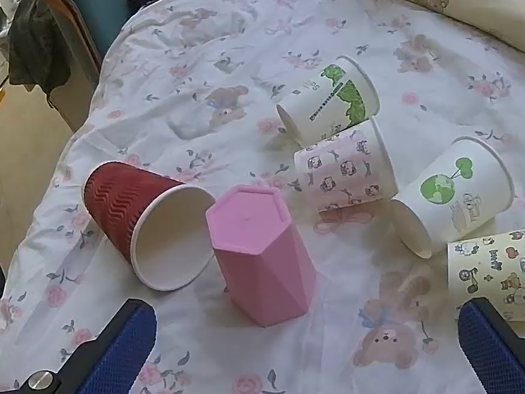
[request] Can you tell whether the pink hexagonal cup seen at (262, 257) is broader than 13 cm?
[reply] no
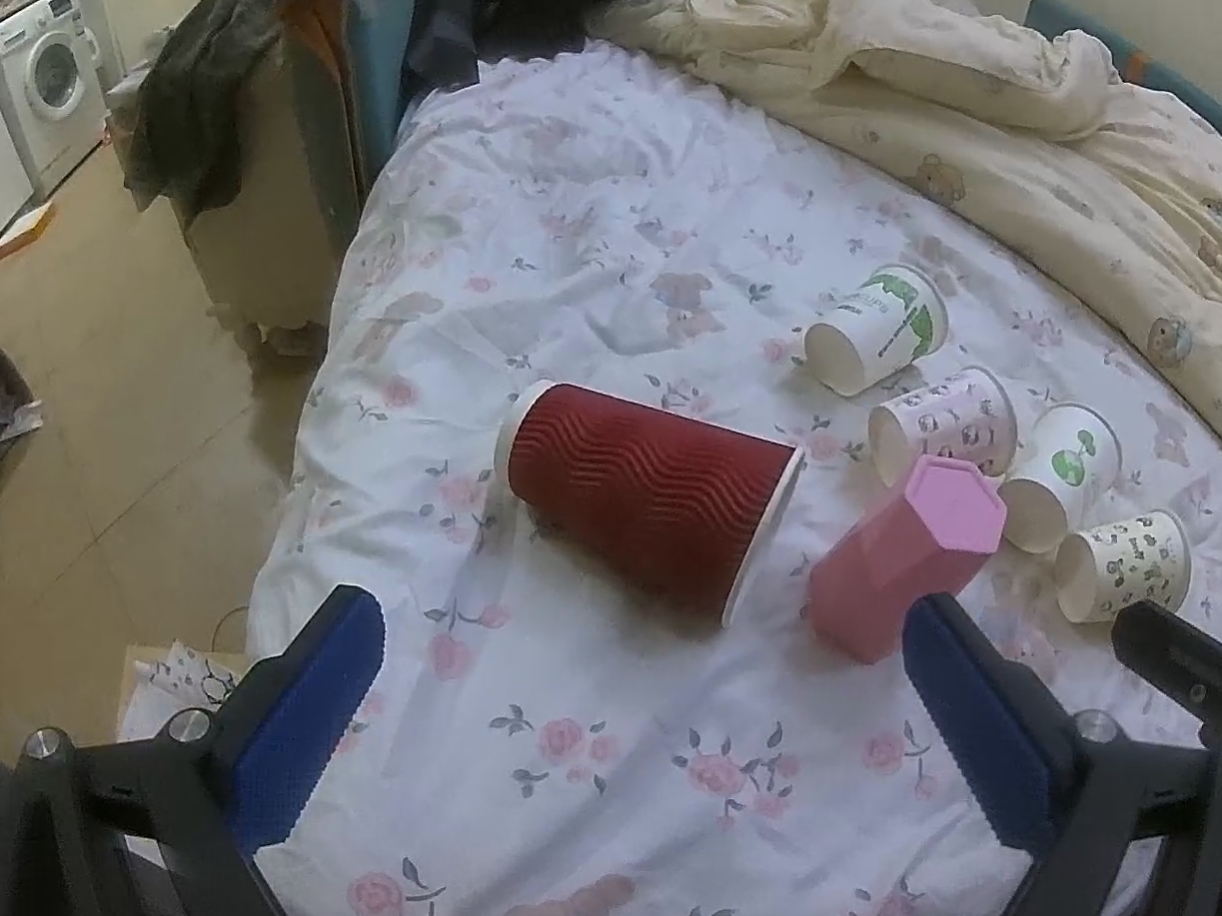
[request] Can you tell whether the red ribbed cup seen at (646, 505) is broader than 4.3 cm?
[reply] yes
